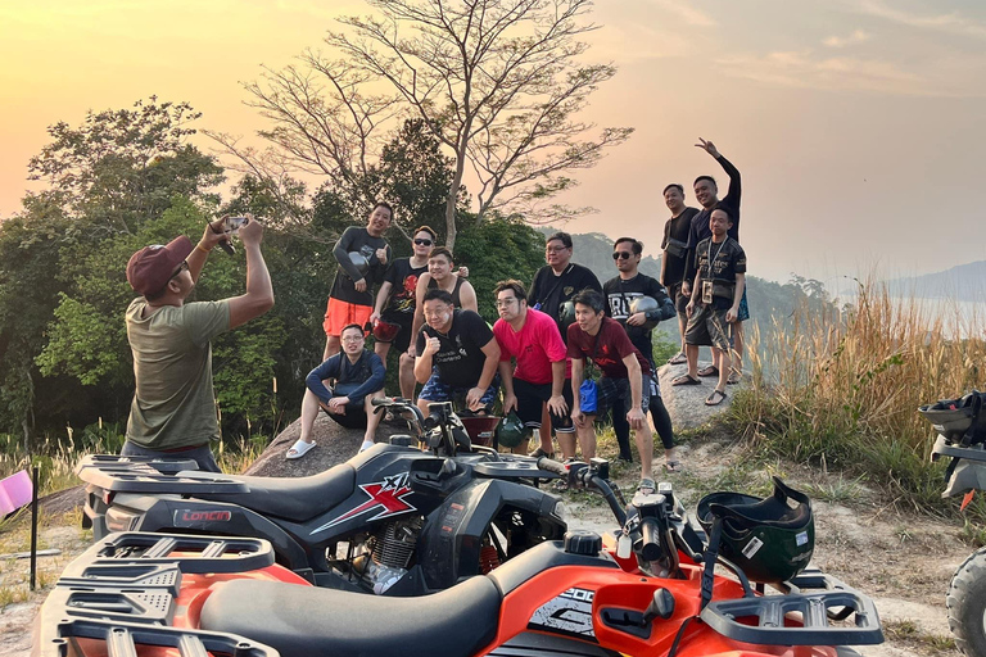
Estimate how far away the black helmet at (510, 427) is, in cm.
732.8
